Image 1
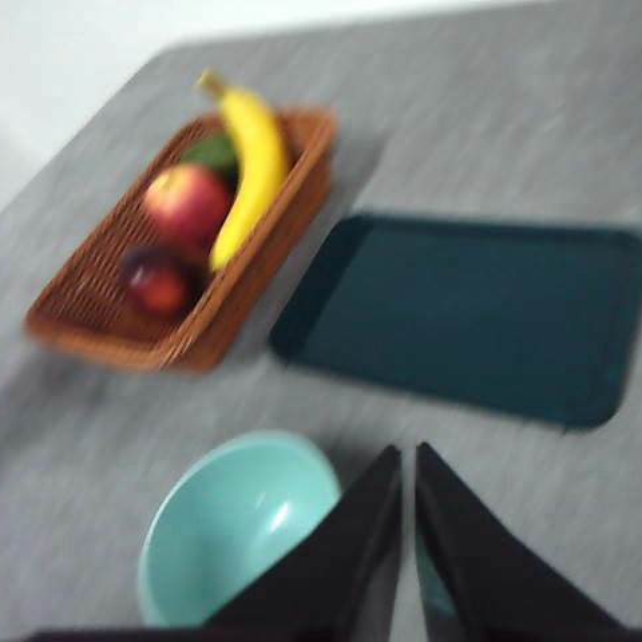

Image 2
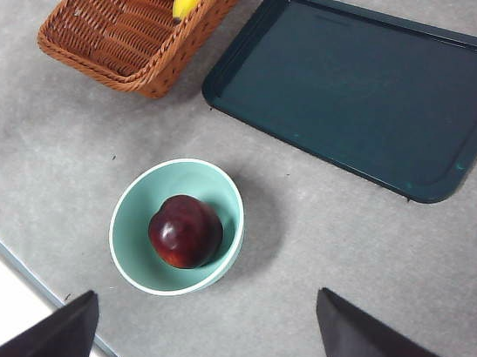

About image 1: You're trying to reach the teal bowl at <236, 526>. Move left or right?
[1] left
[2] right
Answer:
[1] left
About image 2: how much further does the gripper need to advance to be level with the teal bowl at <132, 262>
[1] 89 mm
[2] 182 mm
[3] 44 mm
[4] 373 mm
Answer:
[2] 182 mm
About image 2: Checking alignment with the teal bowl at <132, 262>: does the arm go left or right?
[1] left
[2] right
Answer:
[1] left
